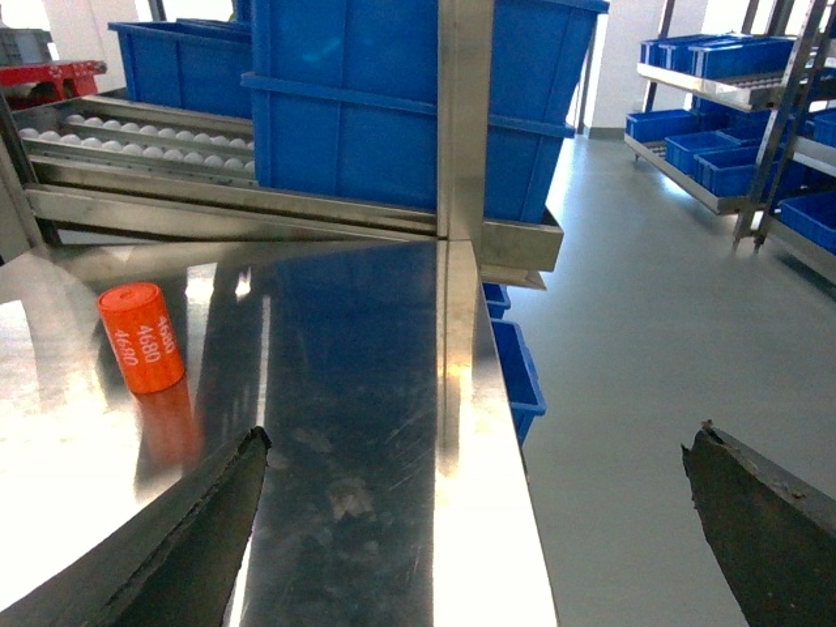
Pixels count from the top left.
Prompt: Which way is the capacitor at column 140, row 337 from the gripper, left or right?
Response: It's left for the capacitor at column 140, row 337.

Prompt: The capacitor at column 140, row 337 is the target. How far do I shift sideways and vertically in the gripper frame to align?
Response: Go 24.3 centimetres left and 14.7 centimetres down.

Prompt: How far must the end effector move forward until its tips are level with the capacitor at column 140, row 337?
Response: About 27.5 centimetres, forward only.

